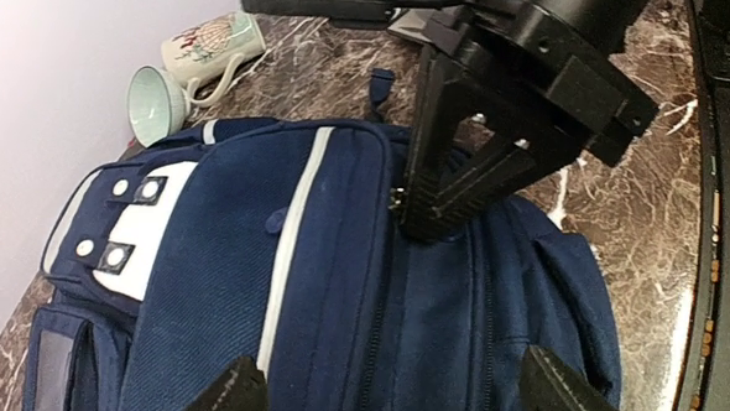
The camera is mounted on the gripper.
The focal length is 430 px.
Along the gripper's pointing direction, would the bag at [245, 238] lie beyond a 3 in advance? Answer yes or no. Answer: Yes.
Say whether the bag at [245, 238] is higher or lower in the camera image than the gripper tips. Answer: Higher.
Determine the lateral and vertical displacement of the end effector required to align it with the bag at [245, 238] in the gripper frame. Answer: 3.1 in to the left and 1.9 in down.
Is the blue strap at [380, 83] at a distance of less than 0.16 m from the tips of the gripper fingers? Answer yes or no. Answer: No.
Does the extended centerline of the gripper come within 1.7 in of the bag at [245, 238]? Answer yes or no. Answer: No.
